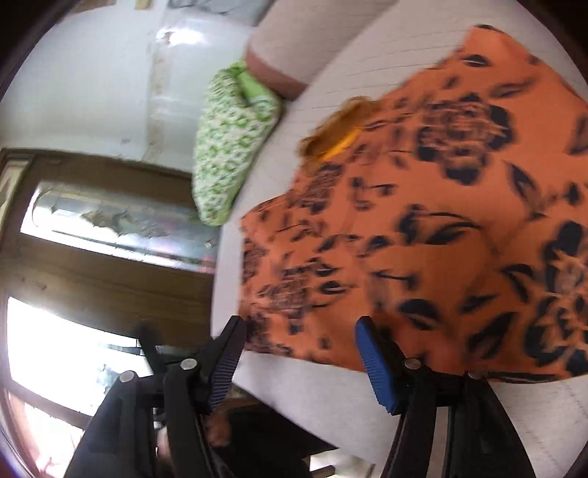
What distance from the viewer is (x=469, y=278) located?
92 millimetres

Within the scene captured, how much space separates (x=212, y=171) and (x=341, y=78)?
0.473m

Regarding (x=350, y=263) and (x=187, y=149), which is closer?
(x=350, y=263)

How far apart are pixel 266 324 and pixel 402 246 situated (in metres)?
0.205

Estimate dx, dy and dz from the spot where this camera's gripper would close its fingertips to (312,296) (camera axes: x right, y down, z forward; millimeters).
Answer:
(14, 1, 81)

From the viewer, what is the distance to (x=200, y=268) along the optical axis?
112.2 centimetres

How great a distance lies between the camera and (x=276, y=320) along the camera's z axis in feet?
0.860

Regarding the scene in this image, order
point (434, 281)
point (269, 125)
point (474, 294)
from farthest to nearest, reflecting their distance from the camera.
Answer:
point (269, 125)
point (434, 281)
point (474, 294)

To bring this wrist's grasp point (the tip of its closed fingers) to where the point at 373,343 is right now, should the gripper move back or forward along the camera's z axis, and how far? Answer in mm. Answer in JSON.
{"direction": "back", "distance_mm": 38}

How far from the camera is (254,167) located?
63.0cm

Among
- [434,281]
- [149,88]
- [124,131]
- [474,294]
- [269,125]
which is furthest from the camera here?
[124,131]

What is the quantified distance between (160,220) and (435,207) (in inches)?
49.13

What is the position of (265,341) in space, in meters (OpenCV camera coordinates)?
(-0.041, 0.112, 0.282)

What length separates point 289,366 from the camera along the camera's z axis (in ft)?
0.906

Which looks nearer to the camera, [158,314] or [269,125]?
[269,125]

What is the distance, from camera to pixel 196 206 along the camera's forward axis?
3.860 ft

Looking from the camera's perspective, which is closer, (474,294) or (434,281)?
(474,294)

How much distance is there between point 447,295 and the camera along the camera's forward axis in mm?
101

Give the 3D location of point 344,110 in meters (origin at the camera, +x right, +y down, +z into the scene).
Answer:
(0.054, -0.167, 0.216)

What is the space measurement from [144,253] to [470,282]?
48.31 inches

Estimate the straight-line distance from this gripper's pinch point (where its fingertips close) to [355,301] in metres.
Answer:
0.055

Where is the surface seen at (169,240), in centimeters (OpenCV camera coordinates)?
(-67.5, -8.8, 106.1)

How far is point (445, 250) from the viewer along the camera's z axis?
10.9 cm

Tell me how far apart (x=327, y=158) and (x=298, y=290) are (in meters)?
0.163

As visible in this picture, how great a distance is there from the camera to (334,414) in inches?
7.27

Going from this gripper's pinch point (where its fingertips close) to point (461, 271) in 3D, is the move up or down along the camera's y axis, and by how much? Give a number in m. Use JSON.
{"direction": "up", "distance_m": 0.029}

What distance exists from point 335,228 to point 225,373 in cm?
15.8
